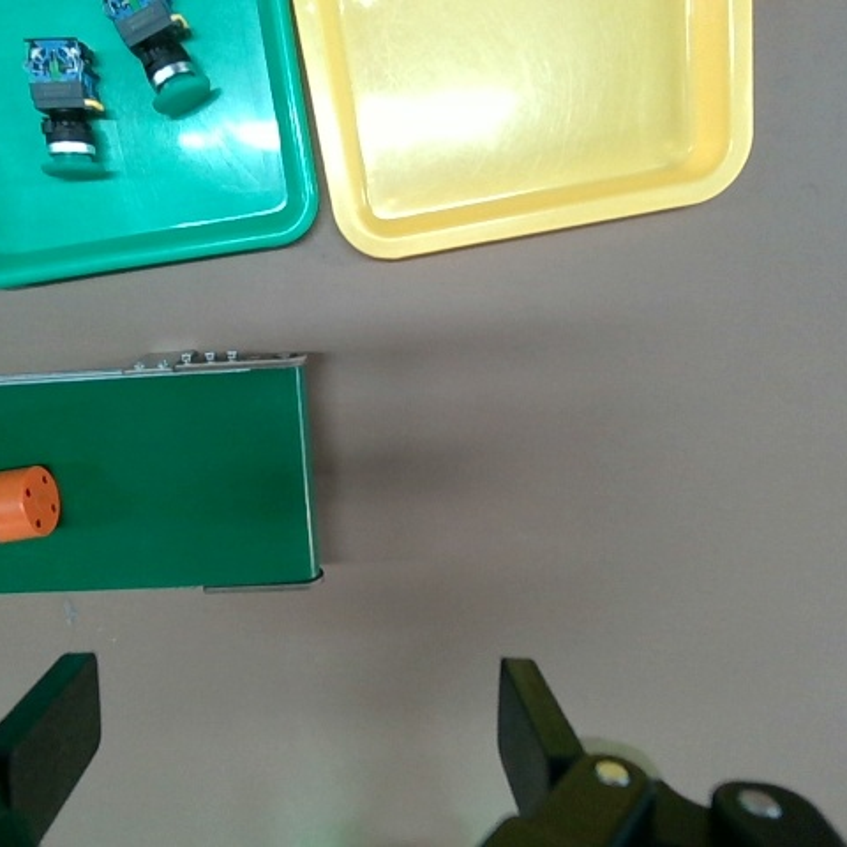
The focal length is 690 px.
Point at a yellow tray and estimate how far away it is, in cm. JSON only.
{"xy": [493, 119], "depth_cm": 44.3}
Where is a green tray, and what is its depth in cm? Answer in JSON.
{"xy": [214, 180], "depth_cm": 45.9}
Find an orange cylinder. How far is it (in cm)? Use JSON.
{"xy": [2, 507], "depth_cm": 42.2}
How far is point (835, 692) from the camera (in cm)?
56.5
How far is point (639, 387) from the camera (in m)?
0.49
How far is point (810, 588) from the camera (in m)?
0.54
